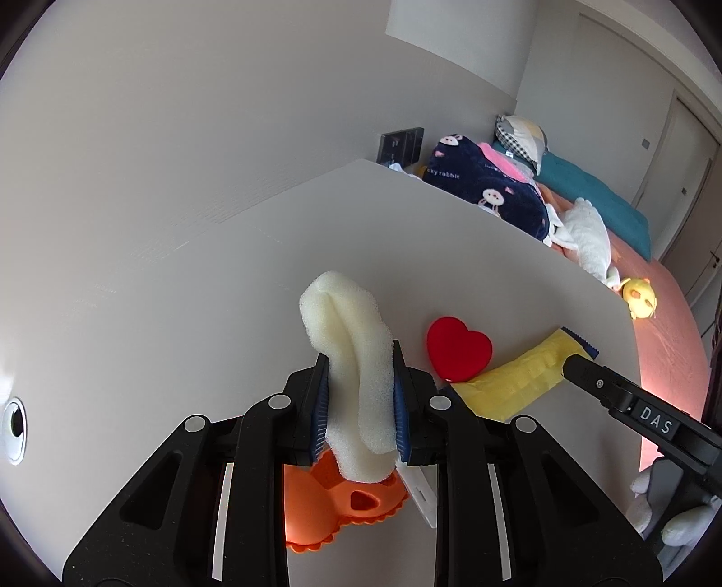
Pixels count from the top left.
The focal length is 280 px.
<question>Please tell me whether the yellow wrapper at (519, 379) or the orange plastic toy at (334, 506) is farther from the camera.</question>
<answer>The yellow wrapper lies farther out.</answer>
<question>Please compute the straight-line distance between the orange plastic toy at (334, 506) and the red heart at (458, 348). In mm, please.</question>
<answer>Around 121 millimetres, point to point.</answer>
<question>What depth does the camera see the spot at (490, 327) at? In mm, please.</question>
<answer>Around 215 millimetres.</answer>
